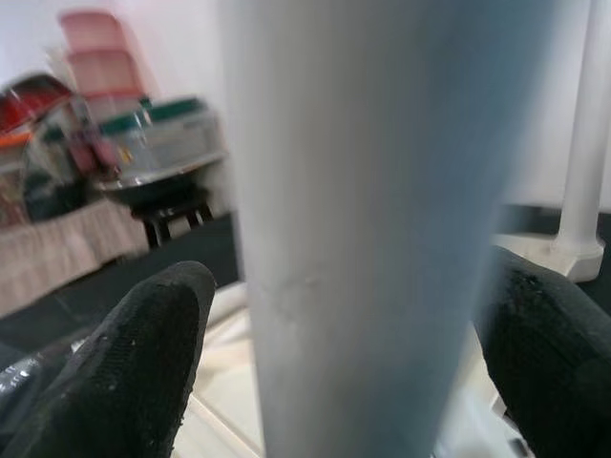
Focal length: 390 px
From this vantage point, how far off is the point at (418, 49), in centimetres?
~5.4 centimeters
If I'm looking through this camera, how far away is the point at (3, 370), in centimetres?
~51.5 centimeters
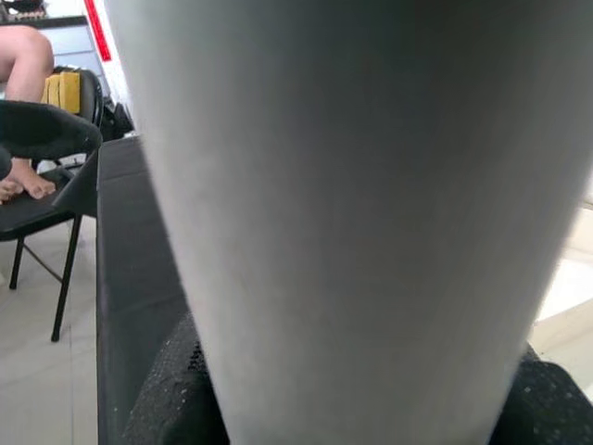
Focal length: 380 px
From this vantage point, how far off is the upright leg at (352, 212), in centimetres?
~4.5 centimeters
If I'm looking through this camera, how far away is the point at (505, 307), in centimetres?
~5.3 centimeters
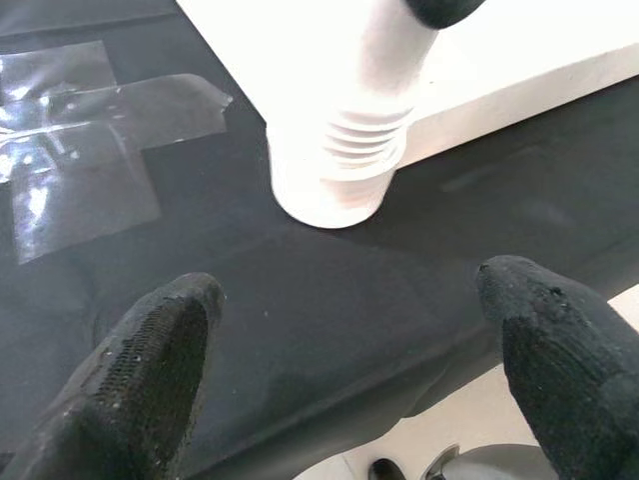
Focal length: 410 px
From this vantage point, how far off is the point at (71, 224), in centimetres?
~21.1 centimeters
If I'm looking through this camera, how far away is the round socket at (319, 205), in centimetres?
~20.5 centimeters
